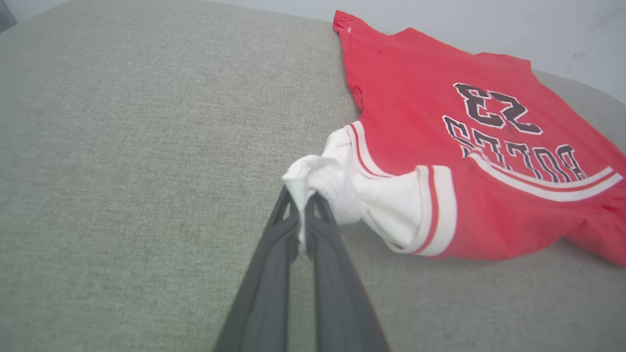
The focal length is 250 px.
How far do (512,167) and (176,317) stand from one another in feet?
0.921

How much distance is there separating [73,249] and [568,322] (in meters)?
0.307

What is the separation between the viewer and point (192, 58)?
9.43 inches

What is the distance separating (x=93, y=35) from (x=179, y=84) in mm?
142

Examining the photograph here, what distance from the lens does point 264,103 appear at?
21.4 centimetres

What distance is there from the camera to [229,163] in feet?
0.568

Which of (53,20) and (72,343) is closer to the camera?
(72,343)

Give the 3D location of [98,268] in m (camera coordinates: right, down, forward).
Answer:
(-0.115, 0.050, 0.127)

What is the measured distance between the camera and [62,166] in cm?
15.0

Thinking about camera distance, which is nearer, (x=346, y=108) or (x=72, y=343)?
(x=72, y=343)

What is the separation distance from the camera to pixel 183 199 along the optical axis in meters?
0.154

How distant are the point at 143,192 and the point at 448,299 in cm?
20.2

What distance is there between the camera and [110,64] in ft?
0.704

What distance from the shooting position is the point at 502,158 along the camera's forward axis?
0.226m

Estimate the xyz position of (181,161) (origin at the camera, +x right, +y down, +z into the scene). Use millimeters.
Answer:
(-90, -10, 168)

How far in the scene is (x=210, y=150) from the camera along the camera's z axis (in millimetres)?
176

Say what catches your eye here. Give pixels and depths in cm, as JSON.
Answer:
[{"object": "garment", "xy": [423, 81], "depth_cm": 28.6}]

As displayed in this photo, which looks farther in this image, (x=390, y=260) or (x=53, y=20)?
(x=53, y=20)
